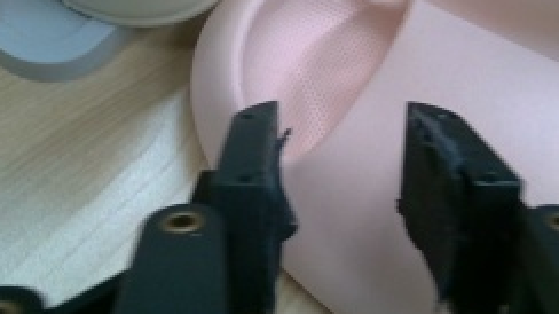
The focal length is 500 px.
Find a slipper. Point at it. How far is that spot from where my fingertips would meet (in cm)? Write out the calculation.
Where the fingertips would meet: at (337, 146), depth: about 11.2 cm
Slipper: at (319, 46), depth: about 19.4 cm
Ahead = object depth - fingertip depth = 19.4 - 11.2 = 8.2 cm
Right of the fingertips: about 0.0 cm
Down from the fingertips: about -3.7 cm
Total distance = sqrt(ahead^2 + right^2 + down^2) = sqrt(8.2^2 + 0.0^2 + (-3.7)^2) = 9.0 cm
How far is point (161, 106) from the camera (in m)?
0.187
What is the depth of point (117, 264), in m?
0.158
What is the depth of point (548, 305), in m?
0.063
